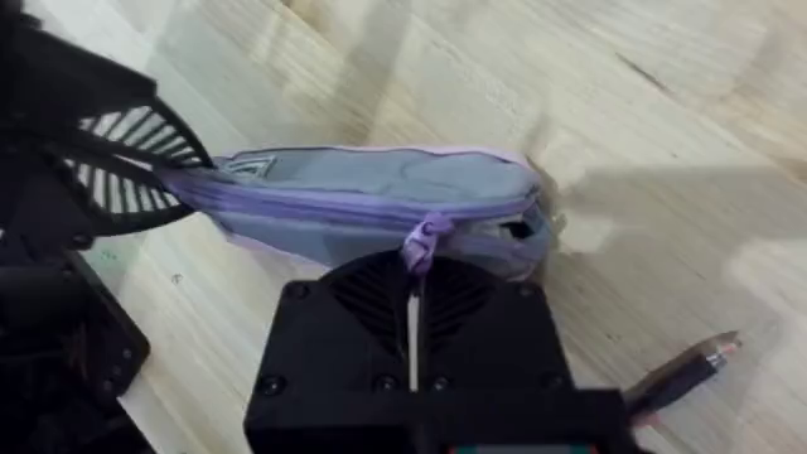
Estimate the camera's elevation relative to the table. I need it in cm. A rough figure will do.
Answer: about 27 cm
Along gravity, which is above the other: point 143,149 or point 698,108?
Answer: point 143,149
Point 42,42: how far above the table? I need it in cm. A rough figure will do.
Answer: about 15 cm
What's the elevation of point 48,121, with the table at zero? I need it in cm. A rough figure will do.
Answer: about 14 cm
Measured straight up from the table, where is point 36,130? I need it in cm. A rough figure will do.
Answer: about 15 cm
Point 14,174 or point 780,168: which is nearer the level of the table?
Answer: point 780,168
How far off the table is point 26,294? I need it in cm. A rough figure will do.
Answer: about 5 cm
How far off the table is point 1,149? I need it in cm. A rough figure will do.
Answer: about 15 cm
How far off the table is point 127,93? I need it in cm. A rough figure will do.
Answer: about 12 cm
